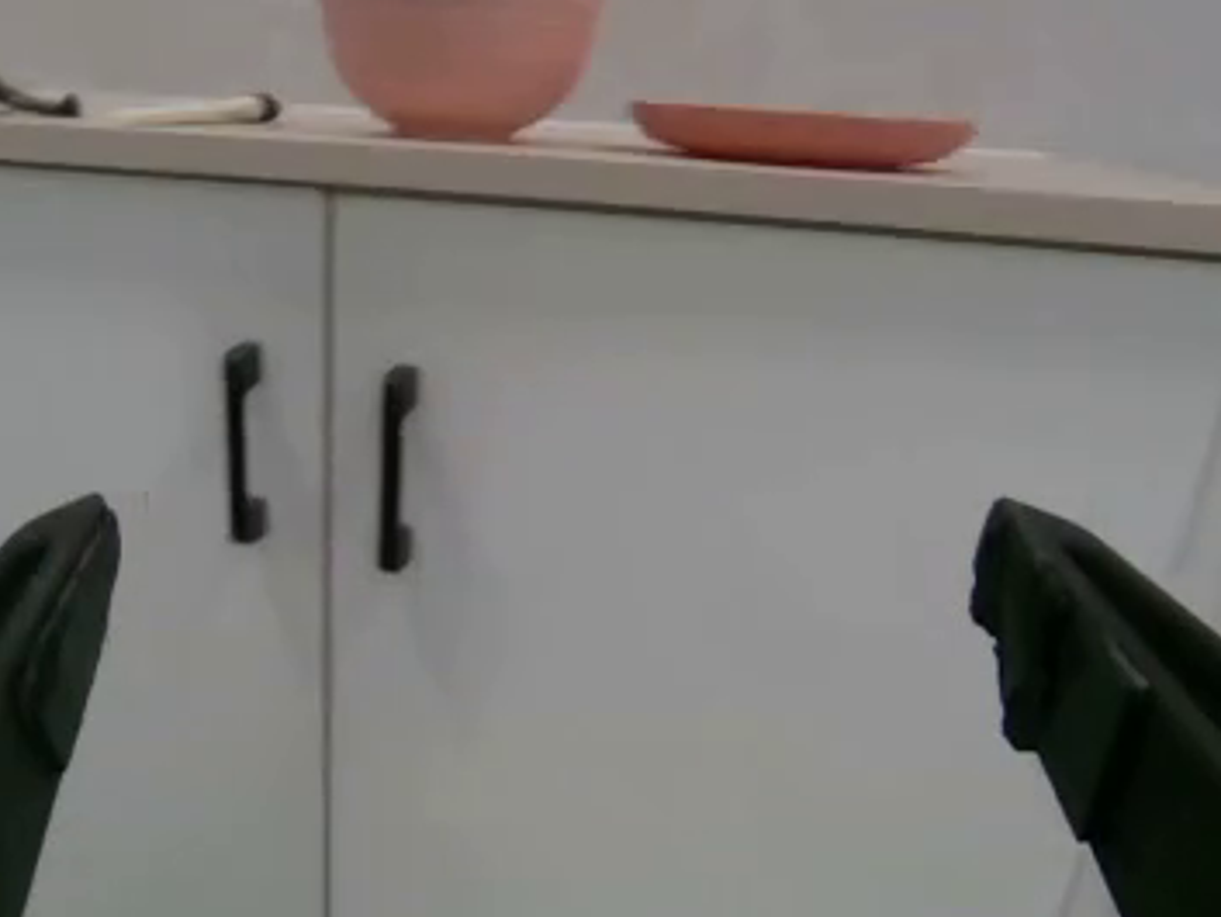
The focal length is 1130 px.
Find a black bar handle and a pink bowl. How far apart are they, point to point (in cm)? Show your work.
Black bar handle: pixel (399, 385), depth ≈ 51.7 cm
Pink bowl: pixel (454, 43), depth ≈ 52.7 cm
Difference across the image ≈ 16.5 cm
Depth difference = 52.7 - 51.7 = 1.0 cm
Distance = sqrt(difference across the image^2 + depth difference^2) = sqrt(16.5^2 + 1.0^2) = 16.5 cm
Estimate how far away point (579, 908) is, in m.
0.627
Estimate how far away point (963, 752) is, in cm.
53.0
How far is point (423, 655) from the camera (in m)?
0.594
